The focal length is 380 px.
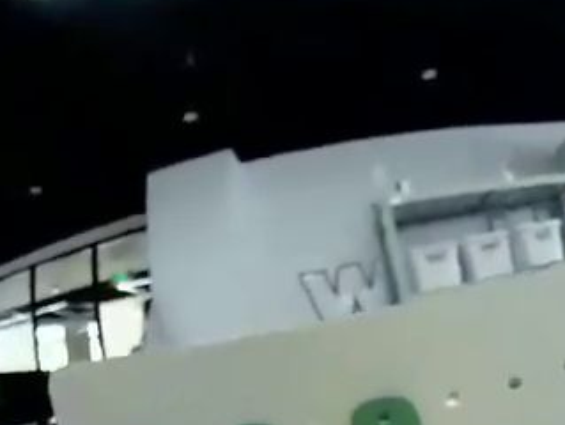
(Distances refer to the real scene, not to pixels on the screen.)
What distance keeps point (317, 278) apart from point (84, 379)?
2.464m

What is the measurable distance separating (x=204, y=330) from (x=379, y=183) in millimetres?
1484

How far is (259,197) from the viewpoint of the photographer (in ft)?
9.231

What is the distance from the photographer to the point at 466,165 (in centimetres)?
257.5

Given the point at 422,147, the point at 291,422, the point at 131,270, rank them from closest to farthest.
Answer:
the point at 291,422, the point at 422,147, the point at 131,270

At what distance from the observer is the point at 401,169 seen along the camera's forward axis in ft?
8.752

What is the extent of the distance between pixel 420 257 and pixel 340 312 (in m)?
0.821

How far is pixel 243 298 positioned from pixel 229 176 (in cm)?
89.5

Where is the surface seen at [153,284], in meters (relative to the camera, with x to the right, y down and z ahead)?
(-0.959, 0.471, 2.598)

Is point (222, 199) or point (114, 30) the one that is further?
point (222, 199)

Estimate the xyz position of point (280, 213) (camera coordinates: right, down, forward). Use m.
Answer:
(-0.014, 0.006, 2.746)

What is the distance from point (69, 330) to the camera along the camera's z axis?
11.302ft

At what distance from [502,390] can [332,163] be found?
2.727m

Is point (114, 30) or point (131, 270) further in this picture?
point (131, 270)

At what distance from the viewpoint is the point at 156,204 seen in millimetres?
2817

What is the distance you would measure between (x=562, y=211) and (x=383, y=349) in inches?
119.65

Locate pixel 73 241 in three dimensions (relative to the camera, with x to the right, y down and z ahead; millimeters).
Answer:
(-2289, 194, 3615)

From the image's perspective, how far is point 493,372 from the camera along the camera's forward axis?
112 mm

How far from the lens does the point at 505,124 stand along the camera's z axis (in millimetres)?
2630

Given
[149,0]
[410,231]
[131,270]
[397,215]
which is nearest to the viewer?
[149,0]

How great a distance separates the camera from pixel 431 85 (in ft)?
7.640

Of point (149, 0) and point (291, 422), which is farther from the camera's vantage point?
point (149, 0)

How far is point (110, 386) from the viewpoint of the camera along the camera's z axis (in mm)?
144
